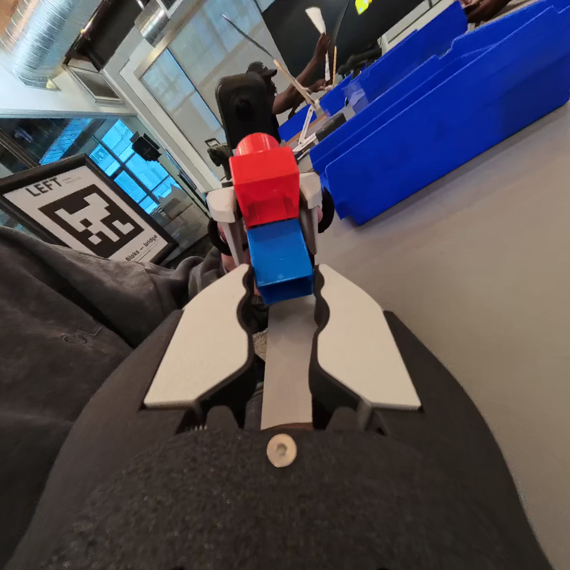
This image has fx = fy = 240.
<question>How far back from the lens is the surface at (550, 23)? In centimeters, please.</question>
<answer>Approximately 23.0 centimeters.</answer>
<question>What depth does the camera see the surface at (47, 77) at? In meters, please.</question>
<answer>The camera is 2.697 meters from the surface at (47, 77).</answer>
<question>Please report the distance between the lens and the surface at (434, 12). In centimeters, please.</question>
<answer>About 358.4 centimeters.</answer>
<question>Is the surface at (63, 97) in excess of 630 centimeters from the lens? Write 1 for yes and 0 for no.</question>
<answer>0</answer>
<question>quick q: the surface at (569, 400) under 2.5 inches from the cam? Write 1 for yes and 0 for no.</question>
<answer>0</answer>
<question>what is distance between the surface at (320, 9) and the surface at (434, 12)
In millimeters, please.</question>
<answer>About 2168 millimeters, straight-line.</answer>
